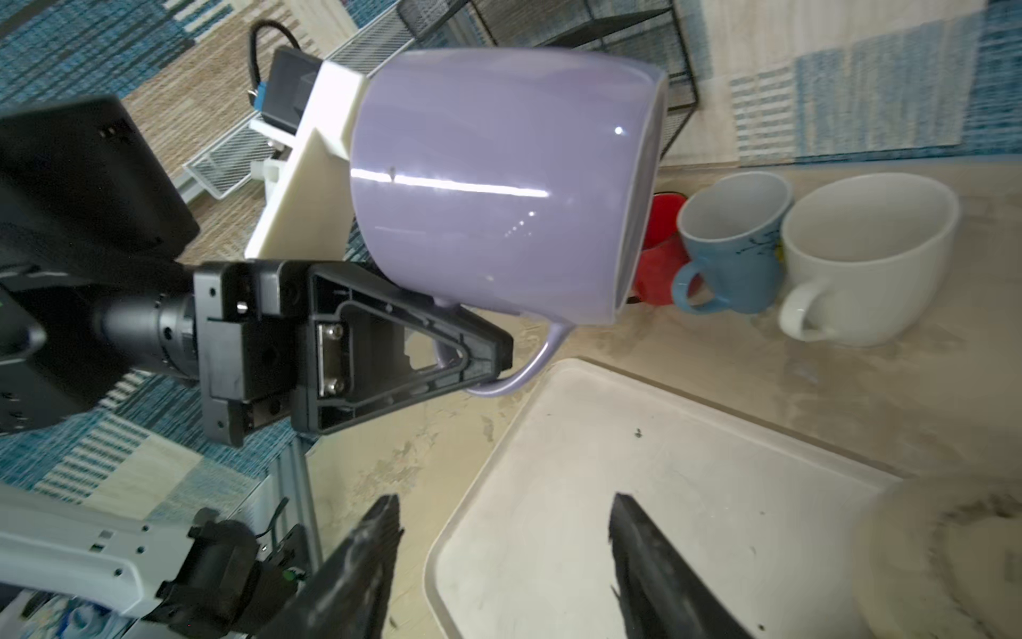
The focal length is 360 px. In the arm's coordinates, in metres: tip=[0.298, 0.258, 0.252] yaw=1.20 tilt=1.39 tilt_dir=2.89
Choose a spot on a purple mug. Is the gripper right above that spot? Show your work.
Purple mug: at (498, 182)
Spot straight below the gripper: below the image
Gap right in the image ≈ 0.032 m
Gap up in the image ≈ 0.055 m
Image right, in the arm's axes = (cos(yaw), sin(yaw)) = (cos(1.20), sin(1.20)) = (0.362, 0.932)
Image up, in the arm's axes = (-sin(yaw), cos(yaw)) = (-0.932, 0.362)
Move = gap right × image right + gap up × image up = 0.032 × (0.362, 0.932) + 0.055 × (-0.932, 0.362) = (-0.040, 0.050) m
Target = tip + move = (0.298, 0.258) + (-0.040, 0.050) = (0.258, 0.308) m
Distance to move = √((-0.040)² + 0.050²) = 0.064 m
Lined up (within 0.02 m)? 0.064 ≥ 0.02, so no
